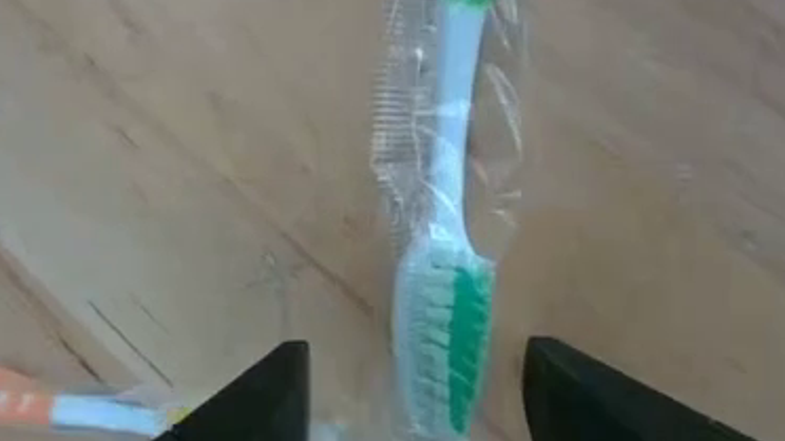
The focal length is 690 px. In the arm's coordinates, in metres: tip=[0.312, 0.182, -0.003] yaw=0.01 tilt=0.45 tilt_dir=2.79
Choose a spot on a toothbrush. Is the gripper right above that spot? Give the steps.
Toothbrush: pixel (446, 275)
Spot straight below the gripper: (435, 371)
Offset right in the picture ≈ 0.002 m
Offset up in the picture ≈ 0.016 m
Picture right, in the arm's axes = (cos(yaw), sin(yaw)) = (cos(0.01), sin(0.01)) = (1.000, 0.010)
Picture up, in the arm's axes = (-sin(yaw), cos(yaw)) = (-0.010, 1.000)
Move = offset right × picture right + offset up × picture up = 0.002 × (1.000, 0.010) + 0.016 × (-0.010, 1.000) = (0.002, 0.016) m
Target = tip + move = (0.312, 0.182) + (0.002, 0.016) = (0.314, 0.198) m
Length of the move = √(0.002² + 0.016²) = 0.016 m
Lined up (within 0.02 m)? 0.016 < 0.02, so yes
